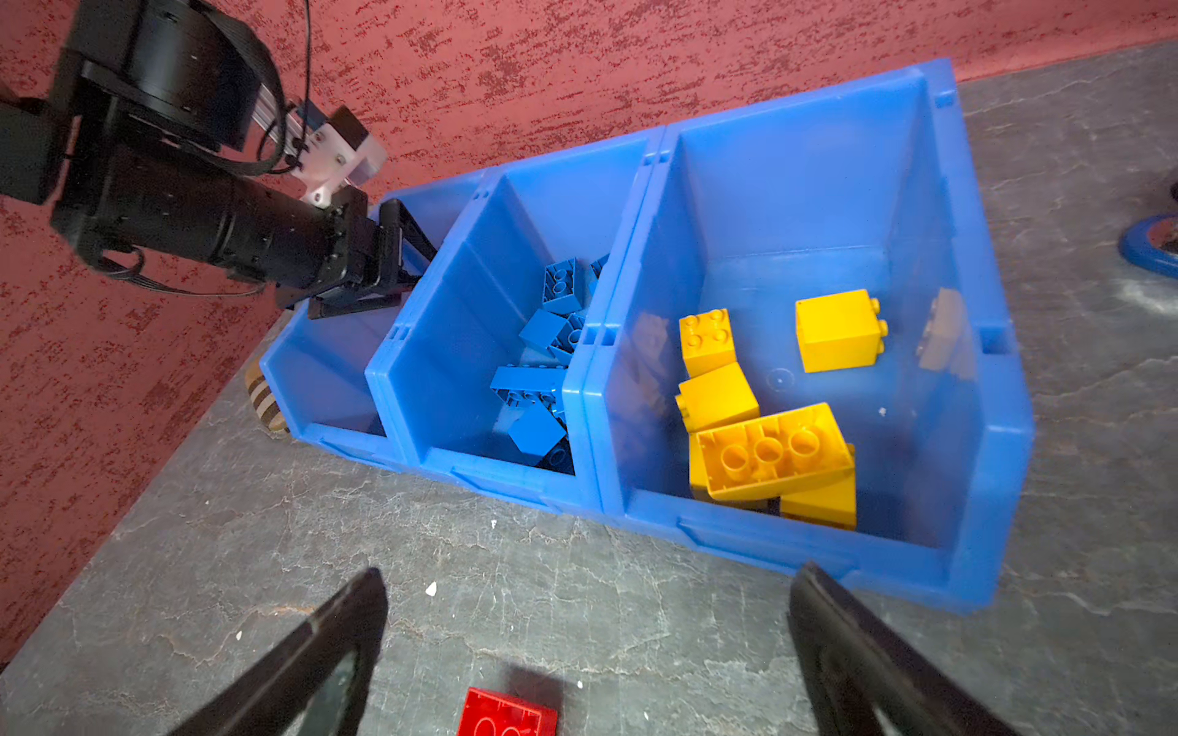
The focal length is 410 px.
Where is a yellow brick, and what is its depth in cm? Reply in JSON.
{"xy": [713, 400], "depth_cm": 24.8}
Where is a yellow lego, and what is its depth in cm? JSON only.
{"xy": [840, 330], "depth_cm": 24.1}
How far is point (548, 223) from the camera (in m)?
0.371
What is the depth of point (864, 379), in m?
0.252
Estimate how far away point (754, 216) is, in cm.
29.6
